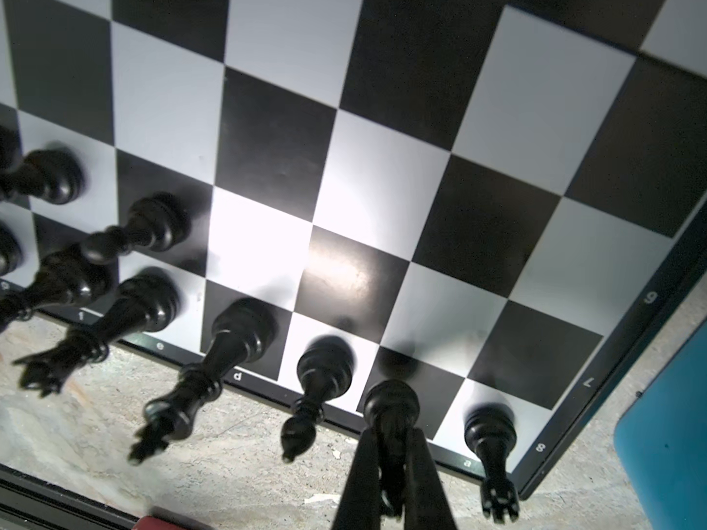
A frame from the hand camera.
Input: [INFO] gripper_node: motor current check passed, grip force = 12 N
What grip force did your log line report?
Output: The log line reported a grip force of 12 N.
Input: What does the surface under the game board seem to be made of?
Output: Stone, possibly marble
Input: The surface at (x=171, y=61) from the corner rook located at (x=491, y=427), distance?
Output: Around 141 millimetres.
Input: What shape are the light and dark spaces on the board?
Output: Square
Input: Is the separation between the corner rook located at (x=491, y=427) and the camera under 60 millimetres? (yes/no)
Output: No.
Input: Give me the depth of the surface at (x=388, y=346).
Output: Around 113 millimetres.
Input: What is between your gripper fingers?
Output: A black chess piece
